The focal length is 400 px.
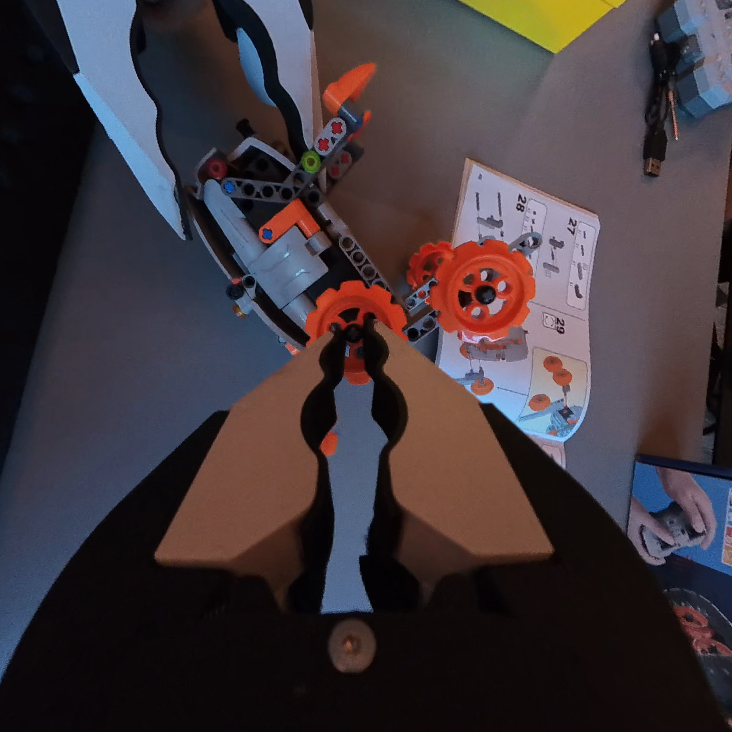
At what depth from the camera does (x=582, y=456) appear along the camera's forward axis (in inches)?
12.50

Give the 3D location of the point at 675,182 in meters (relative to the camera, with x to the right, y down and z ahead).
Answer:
(0.275, -0.163, 0.363)

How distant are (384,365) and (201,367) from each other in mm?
155

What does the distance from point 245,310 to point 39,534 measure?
15.6 centimetres

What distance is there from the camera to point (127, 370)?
0.217m

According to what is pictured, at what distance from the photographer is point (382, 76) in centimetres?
27.3

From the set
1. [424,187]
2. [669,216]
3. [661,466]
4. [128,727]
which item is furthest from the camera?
[669,216]

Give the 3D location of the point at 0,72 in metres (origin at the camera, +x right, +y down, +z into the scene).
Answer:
(-0.173, -0.139, 0.187)

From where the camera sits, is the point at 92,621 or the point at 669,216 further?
the point at 669,216

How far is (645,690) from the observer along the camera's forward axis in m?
0.050

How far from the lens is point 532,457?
83 millimetres

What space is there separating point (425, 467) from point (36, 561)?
23.0cm

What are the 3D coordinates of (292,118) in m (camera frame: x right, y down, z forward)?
(-0.033, -0.111, 0.180)

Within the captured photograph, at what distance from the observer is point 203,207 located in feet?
0.592

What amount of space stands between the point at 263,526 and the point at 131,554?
21mm

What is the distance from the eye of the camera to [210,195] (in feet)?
0.575

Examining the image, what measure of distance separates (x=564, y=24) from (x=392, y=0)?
127mm

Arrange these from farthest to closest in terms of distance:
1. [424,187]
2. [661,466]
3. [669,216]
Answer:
[669,216]
[661,466]
[424,187]

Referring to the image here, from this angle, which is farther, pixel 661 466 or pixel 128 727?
pixel 661 466

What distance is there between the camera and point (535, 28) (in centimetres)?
30.2

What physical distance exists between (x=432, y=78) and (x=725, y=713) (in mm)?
447

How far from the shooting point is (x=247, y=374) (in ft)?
0.780

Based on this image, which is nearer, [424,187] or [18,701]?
[18,701]
